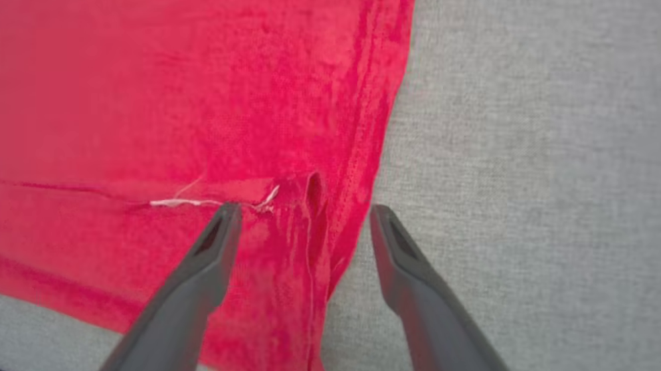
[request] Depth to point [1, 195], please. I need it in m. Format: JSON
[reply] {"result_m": 0.172}
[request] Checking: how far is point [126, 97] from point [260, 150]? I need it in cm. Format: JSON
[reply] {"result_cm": 8.9}
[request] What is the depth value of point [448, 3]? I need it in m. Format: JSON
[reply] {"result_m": 0.169}
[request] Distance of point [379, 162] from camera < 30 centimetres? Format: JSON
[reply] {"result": true}
